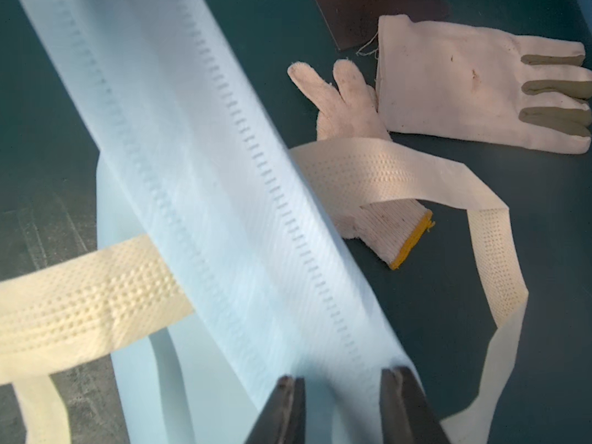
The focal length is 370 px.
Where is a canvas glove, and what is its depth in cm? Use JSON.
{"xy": [465, 89], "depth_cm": 39.8}
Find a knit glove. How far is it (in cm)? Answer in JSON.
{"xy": [356, 118], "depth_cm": 36.5}
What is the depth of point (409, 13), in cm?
42.4
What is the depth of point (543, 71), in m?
0.416
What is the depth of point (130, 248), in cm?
9.0
